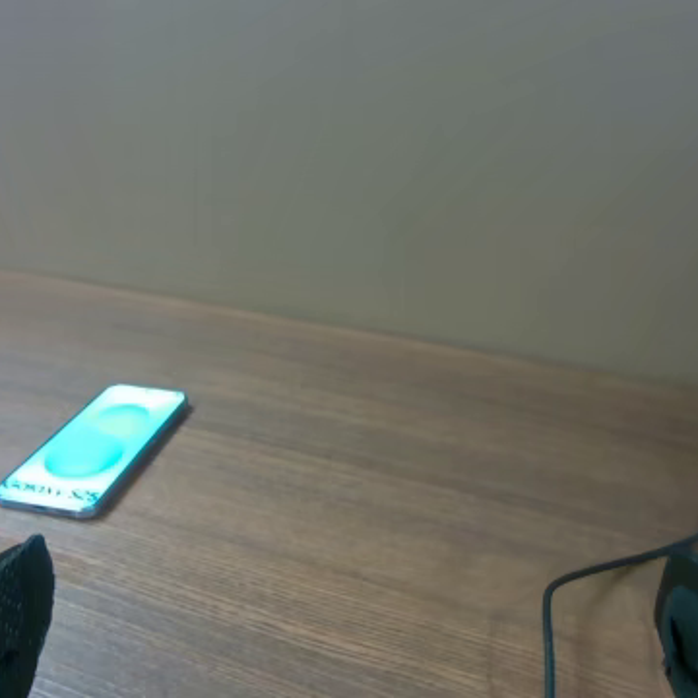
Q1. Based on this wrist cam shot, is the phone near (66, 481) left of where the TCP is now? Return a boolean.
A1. True

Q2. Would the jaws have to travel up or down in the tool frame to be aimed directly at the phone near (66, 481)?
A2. Down

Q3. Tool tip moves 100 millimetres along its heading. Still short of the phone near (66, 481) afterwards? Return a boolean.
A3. True

